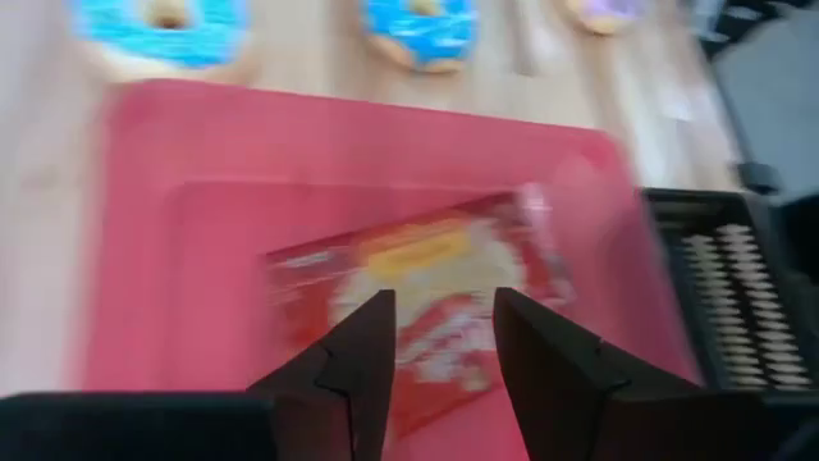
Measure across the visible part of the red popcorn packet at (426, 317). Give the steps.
True size ≈ 10.0 cm
Edge pixels: (401, 221), (450, 410)
Apparent size = sqrt((450 - 401)^2 + (410 - 221)^2) = 195 px
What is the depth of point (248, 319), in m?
0.201
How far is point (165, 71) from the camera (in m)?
0.203
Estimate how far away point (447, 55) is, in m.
0.278
